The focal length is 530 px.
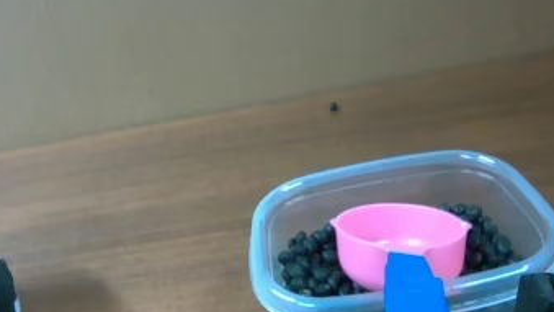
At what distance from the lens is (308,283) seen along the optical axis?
31.1 cm

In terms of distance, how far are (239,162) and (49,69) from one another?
26.2 centimetres

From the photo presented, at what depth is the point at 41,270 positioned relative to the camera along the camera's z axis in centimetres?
43.5

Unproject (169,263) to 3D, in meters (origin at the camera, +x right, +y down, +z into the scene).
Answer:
(-0.083, 0.082, 0.416)

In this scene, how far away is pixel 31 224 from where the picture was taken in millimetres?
495

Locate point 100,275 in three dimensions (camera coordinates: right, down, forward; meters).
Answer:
(-0.136, 0.091, 0.417)

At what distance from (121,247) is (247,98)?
26.0cm

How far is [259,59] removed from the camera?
614 millimetres

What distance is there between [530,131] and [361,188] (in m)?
0.232

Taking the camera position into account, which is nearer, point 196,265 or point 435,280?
point 435,280

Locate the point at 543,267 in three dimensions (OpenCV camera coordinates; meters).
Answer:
(0.124, 0.051, 0.252)

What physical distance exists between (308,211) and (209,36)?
0.318m

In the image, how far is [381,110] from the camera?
0.573 m

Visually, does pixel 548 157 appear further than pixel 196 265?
Yes

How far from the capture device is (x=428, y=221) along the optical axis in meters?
0.321

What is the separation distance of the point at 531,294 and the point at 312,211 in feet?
0.828

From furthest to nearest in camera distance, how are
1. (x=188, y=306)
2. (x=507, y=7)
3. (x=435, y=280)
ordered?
1. (x=507, y=7)
2. (x=188, y=306)
3. (x=435, y=280)

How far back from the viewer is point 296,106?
61.7 centimetres

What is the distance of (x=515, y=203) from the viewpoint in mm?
309

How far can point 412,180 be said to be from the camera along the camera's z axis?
346 mm

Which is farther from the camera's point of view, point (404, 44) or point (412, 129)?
point (404, 44)

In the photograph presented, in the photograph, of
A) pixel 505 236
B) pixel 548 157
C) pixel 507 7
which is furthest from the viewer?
pixel 507 7

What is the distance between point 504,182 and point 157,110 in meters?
0.431
